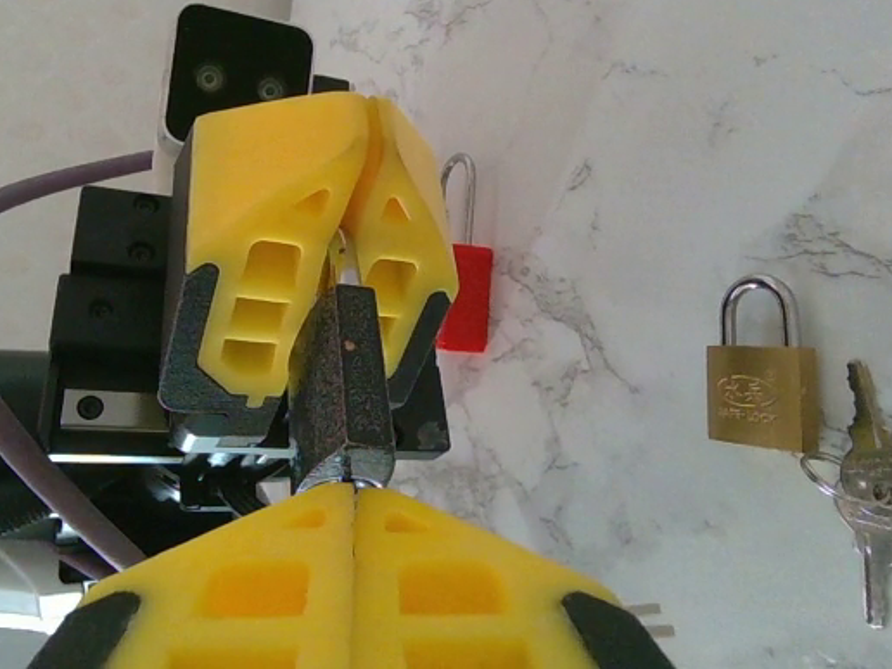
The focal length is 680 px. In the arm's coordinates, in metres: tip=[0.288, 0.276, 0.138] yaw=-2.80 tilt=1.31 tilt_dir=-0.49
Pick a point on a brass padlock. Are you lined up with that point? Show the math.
Brass padlock: at (756, 389)
Spot straight below the gripper: right of the image
Offset right in the image ≈ -0.023 m
Offset up in the image ≈ 0.029 m
Image right, in the arm's axes = (cos(yaw), sin(yaw)) = (cos(-2.80), sin(-2.80)) = (-0.942, -0.335)
Image up, in the arm's axes = (-sin(yaw), cos(yaw)) = (0.335, -0.942)
Move = offset right × image right + offset up × image up = -0.023 × (-0.942, -0.335) + 0.029 × (0.335, -0.942) = (0.031, -0.020) m
Goal = tip + move = (0.288, 0.276) + (0.031, -0.020) = (0.319, 0.256) m
Distance to move = √(0.031² + (-0.020)²) = 0.037 m
Lined up (within 0.02 m)? 0.037 ≥ 0.02, so no
